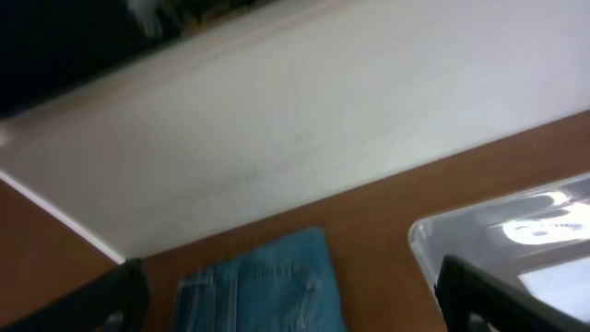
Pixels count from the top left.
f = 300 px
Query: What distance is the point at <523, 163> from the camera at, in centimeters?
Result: 54.7
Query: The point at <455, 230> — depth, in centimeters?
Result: 39.8
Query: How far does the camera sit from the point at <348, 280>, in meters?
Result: 0.508
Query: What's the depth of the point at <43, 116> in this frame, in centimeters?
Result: 49.1
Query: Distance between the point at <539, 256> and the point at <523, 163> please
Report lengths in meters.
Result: 0.193
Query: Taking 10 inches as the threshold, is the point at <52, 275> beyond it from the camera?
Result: Yes
